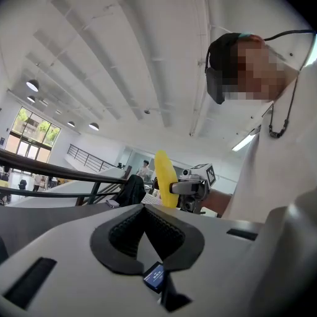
Under 30 cm from the camera, the surface at (86, 210)? Return JSON.
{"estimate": false}

Under 40 cm from the camera, the corn cob at pixel (165, 179)? Return JSON.
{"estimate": true}

Under 20 cm from the camera, the surface at (142, 207)? Return JSON.
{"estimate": true}

Under 27 cm from the camera, the surface at (75, 172)? Return JSON.
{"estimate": false}

